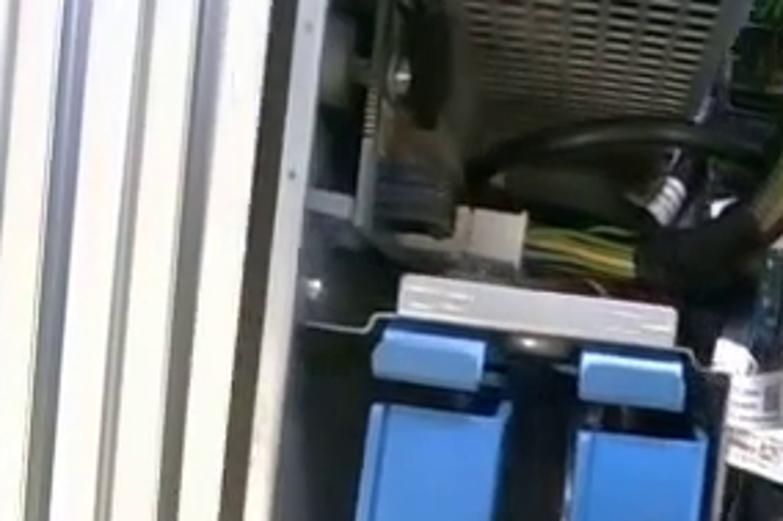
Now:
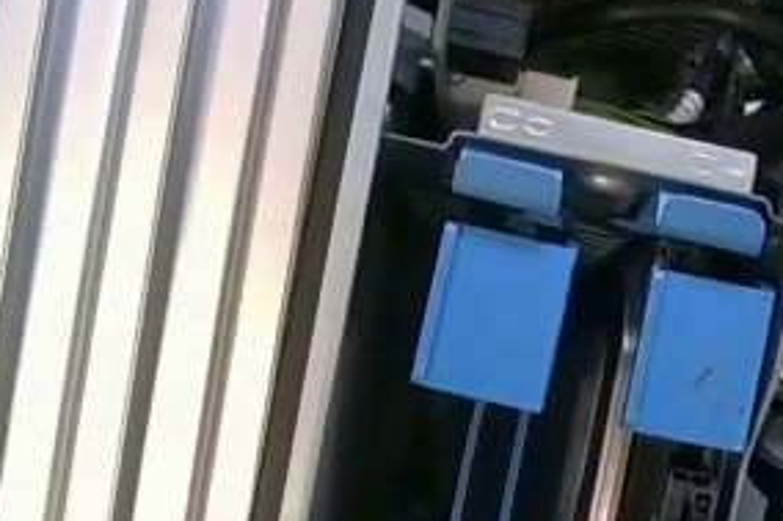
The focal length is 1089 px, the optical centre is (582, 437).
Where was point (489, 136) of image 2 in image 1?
[409, 315]
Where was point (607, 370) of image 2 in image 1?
[557, 517]
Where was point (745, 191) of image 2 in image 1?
[668, 345]
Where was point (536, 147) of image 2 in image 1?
[456, 321]
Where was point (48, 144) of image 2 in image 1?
[62, 286]
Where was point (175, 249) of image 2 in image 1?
[187, 375]
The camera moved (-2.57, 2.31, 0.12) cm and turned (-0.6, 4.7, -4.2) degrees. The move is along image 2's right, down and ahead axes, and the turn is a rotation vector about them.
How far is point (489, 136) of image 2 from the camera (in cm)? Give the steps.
Same point in image 1: (409, 315)
Lens distortion: small
With the camera's turn undone = (409, 315) rotated by (0.6, -4.7, 4.2) degrees = (326, 285)
Disparity in x = 326 − 489 = -163 px
Pixels from centre = 326 − 582 = -256 px
Depth = (focal length × move right − pixels from centre × move ahead) ÷ disparity = (1089 × (-2.57) − (-256) × 0.12) ÷ (-163) = (-2798.73 − (-30.72)) ÷ (-163) = -2768.01 ÷ (-163) = 17.0 cm
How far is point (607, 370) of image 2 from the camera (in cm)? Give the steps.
Same point in image 1: (557, 517)
Lens distortion: small
With the camera's turn undone = (557, 517) rotated by (0.6, -4.7, 4.2) degrees = (462, 501)
Disparity in x = 462 − 607 = -145 px
Pixels from centre = 462 − 582 = -120 px
Depth = (focal length × move right − pixels from centre × move ahead) ÷ disparity = (1089 × (-2.57) − (-120) × 0.12) ÷ (-145) = (-2798.73 − (-14.4)) ÷ (-145) = -2784.33 ÷ (-145) = 19.2 cm
